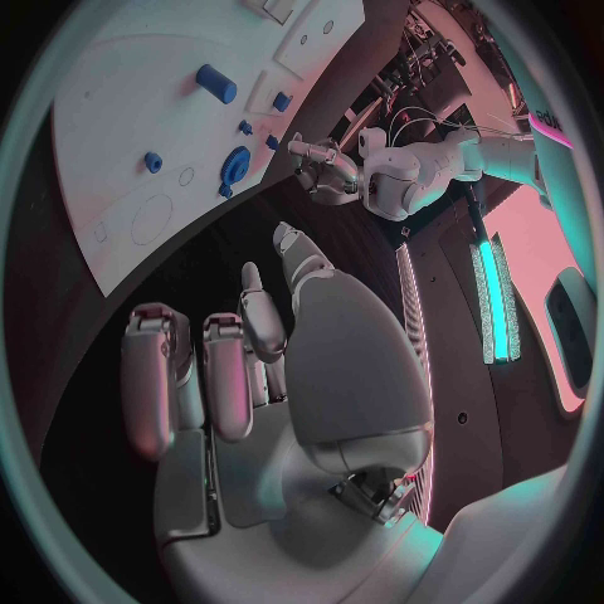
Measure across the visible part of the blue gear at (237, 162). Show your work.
Physical size ≈ 5.9 cm
Edges: (226, 184), (245, 147)
Apparent size = √((245 - 226)² + (184 - 147)²) = 42 px
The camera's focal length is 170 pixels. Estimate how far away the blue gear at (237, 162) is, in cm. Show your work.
Depth = focal length · physical size / apparent size = 170 · 5.9 / 42 = 23.9 cm
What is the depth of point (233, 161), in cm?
22.2
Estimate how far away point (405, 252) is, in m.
2.331
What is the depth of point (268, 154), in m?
0.324
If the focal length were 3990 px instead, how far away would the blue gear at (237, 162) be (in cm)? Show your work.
Depth = focal length · physical size / apparent size = 3990 · 5.9 / 42 = 560.5 cm
